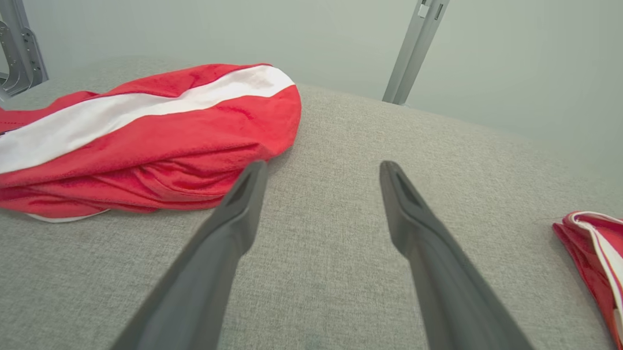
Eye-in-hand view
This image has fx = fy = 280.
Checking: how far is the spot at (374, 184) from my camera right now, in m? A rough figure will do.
0.26 m
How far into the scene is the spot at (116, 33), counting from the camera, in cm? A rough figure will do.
69 cm
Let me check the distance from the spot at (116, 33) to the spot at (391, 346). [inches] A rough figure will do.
35 in
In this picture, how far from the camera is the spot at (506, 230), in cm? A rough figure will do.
25 cm
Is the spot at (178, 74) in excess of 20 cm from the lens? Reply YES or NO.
YES
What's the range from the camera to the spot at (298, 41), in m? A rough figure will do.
0.67 m
